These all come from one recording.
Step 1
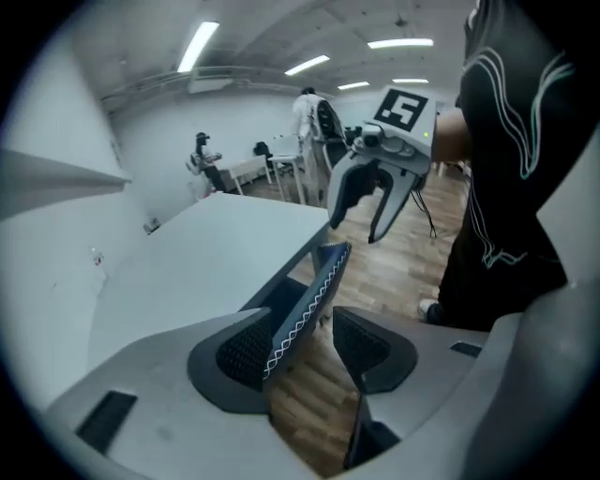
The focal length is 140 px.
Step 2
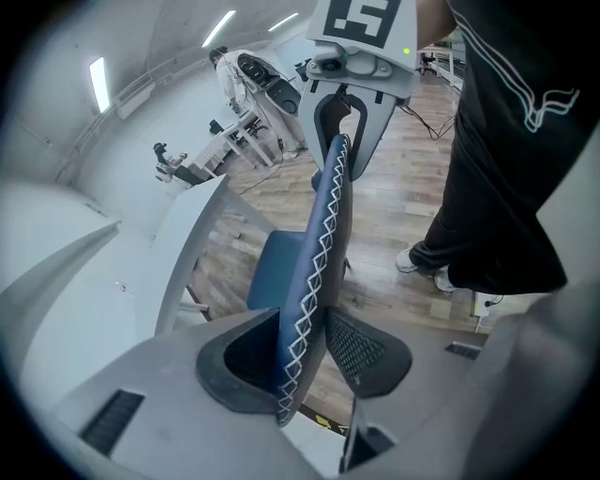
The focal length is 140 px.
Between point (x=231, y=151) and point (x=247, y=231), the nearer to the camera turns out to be point (x=247, y=231).
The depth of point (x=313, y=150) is 15 cm.
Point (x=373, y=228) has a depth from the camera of 89 cm.
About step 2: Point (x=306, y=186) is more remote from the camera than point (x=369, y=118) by 128 cm.
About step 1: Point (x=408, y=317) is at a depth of 73 cm.
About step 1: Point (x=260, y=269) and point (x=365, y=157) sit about 28 cm from each other.
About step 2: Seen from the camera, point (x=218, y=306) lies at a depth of 125 cm.
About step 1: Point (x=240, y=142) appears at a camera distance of 318 cm.
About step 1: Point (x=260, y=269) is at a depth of 29 cm.
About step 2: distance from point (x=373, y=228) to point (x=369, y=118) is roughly 88 cm
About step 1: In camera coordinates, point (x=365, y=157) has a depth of 16 cm.
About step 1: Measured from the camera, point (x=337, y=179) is 18 cm away.
